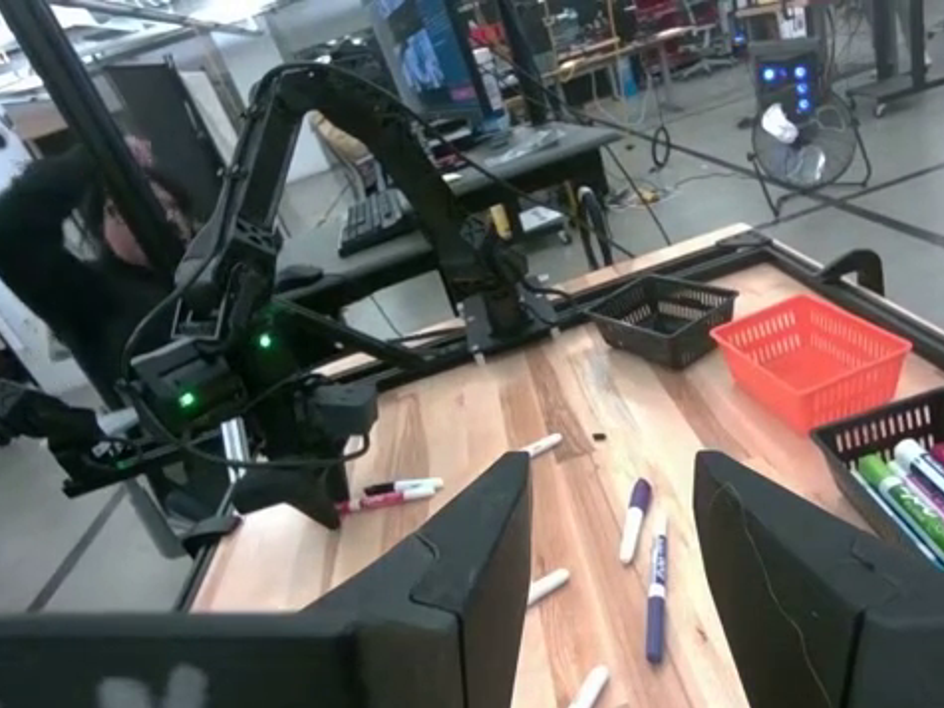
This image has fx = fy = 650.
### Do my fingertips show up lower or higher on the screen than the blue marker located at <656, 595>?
Higher.

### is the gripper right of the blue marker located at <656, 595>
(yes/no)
No.

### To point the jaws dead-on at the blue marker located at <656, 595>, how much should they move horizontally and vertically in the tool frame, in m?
Right by 0.063 meters, down by 0.251 meters.

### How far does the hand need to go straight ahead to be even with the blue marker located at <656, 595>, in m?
0.262 meters.

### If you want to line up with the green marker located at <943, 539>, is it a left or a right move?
Right.

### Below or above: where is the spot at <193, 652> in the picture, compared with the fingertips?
Below.

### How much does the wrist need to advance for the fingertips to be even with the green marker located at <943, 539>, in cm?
23.5 centimeters.

